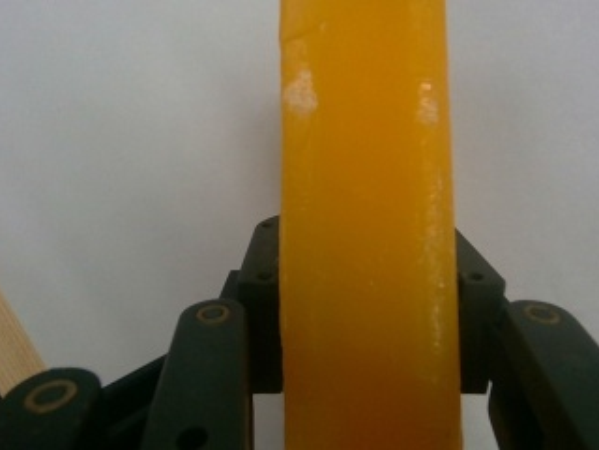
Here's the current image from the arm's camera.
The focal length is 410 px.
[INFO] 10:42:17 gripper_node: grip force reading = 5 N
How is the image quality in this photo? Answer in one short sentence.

The image is a bit soft and grainy, with dull, fairly even lighting.

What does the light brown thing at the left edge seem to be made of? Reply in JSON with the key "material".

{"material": "wood"}

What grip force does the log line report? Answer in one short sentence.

The log line reports a grip force of 5 N.

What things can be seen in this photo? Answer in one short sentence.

A long orange-yellow bar between dark gripper fingers, a pale white or grey surface, and a bit of light wood at the left edge.

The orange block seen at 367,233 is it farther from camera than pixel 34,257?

nope

